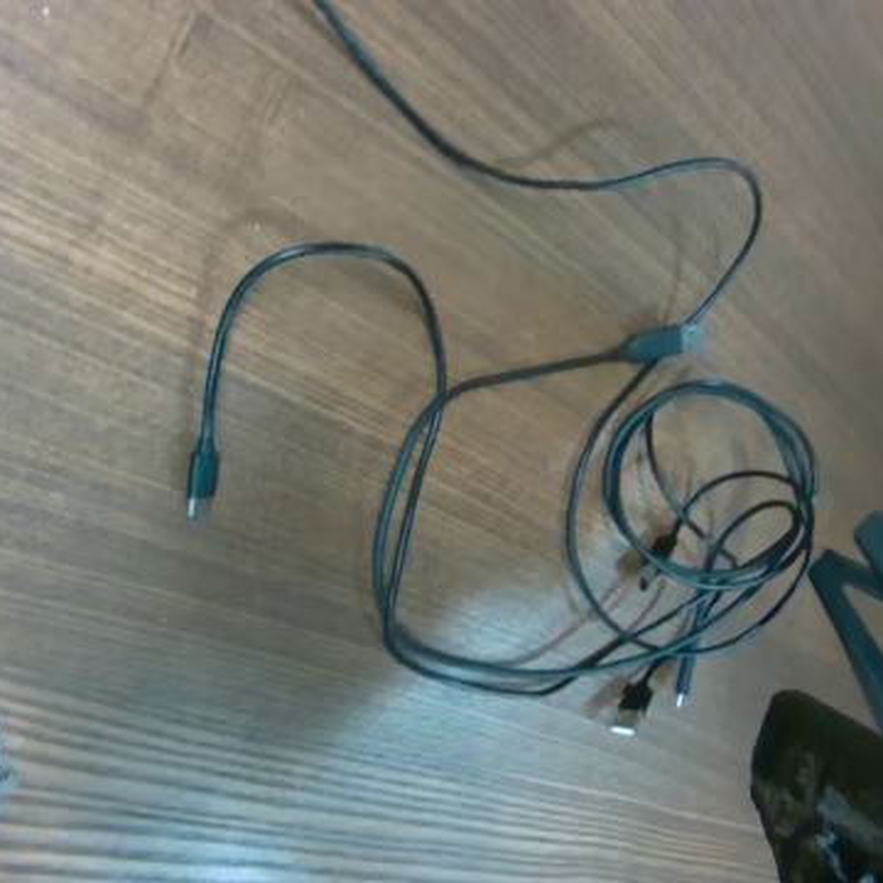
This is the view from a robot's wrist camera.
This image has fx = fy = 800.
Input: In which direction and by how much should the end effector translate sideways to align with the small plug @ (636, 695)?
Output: Right 13.4 cm.
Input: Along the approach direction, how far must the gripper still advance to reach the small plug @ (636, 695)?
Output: 25.0 cm.
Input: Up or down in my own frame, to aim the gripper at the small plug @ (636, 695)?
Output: Down.
